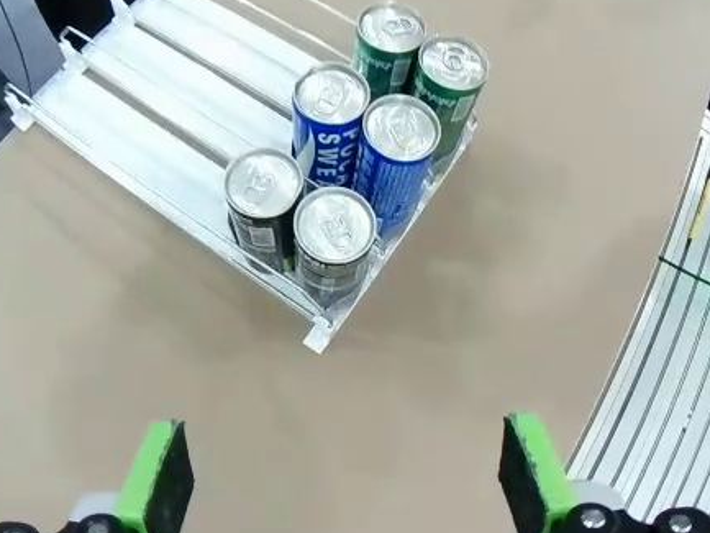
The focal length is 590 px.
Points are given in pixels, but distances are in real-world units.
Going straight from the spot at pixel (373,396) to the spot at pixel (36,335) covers 286mm.
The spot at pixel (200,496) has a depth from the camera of 421mm.
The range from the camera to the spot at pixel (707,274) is 677mm.
